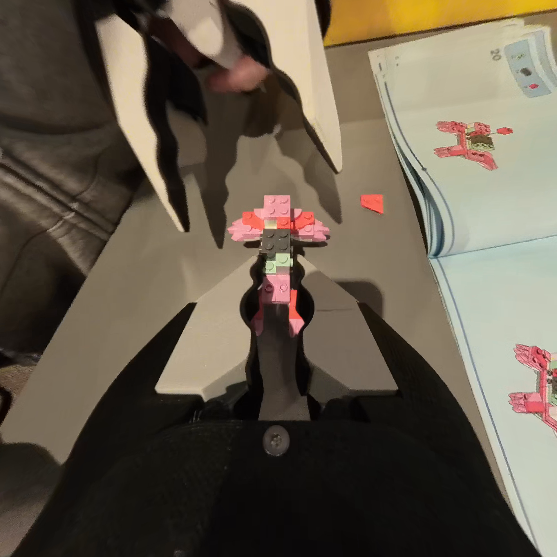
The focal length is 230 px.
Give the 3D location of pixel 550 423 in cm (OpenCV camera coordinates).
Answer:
(16.8, 8.9, 14.4)

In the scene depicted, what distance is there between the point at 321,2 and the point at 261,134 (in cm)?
9.7

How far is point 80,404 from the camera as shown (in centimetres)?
17.8

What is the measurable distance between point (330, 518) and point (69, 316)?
237 millimetres

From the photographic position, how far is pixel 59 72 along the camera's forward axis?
0.139 metres

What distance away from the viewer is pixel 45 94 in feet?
0.455

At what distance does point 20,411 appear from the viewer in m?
0.182

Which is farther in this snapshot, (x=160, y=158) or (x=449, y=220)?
(x=449, y=220)

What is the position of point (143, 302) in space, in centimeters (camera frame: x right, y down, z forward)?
(-10.9, 2.0, 18.8)

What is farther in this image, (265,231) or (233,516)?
(265,231)

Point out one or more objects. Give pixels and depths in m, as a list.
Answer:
- lego model (277, 217): 0.139 m

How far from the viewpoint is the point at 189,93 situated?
0.476 feet

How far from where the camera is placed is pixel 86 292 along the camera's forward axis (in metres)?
0.195

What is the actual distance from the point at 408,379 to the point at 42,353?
0.260 meters

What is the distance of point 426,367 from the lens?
7.0 centimetres

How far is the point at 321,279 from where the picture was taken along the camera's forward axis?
0.109 m

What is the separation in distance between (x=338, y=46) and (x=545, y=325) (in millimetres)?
279

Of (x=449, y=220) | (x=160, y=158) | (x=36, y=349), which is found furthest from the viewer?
(x=36, y=349)
